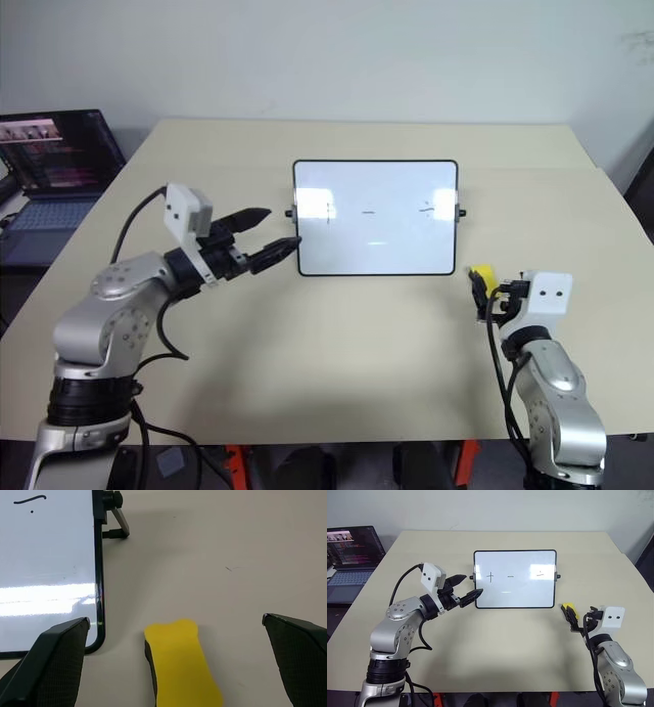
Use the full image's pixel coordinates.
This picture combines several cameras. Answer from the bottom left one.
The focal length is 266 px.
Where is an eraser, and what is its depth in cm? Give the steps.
Pixel: (182, 673)
Endpoints: (152, 680), (210, 671)
Apparent size = √((210 - 152)² + (680 - 671)²) = 59 px
True size ≈ 3.4 cm
Depth = focal length · true size / apparent size = 266 · 3.4 / 59 = 15.3 cm
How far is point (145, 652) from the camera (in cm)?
18.4
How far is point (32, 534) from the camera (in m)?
0.20
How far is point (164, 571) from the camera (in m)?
0.25
